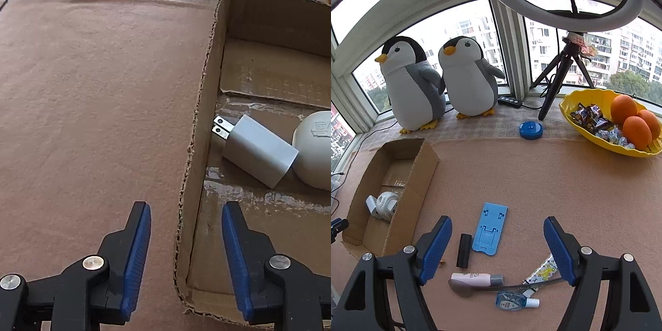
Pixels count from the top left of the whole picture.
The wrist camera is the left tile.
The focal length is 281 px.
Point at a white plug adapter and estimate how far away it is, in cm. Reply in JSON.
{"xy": [256, 151], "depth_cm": 17.7}
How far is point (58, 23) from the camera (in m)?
0.303
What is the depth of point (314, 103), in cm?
23.6
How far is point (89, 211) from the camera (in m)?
0.193
